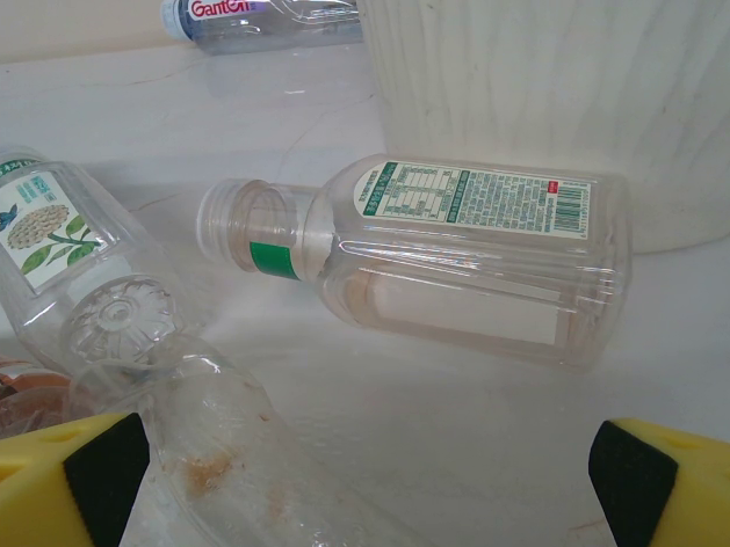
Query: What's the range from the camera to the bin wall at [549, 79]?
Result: Roughly 14.3 centimeters from the viewpoint.
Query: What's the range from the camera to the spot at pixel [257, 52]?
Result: Roughly 38.0 centimeters from the viewpoint.
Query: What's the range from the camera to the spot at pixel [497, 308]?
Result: Roughly 18.7 centimeters from the viewpoint.
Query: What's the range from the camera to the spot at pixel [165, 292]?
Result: Roughly 17.9 centimeters from the viewpoint.
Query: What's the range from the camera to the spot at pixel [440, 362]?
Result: Roughly 17.8 centimeters from the viewpoint.
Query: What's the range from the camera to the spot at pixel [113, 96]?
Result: Roughly 36.9 centimeters from the viewpoint.
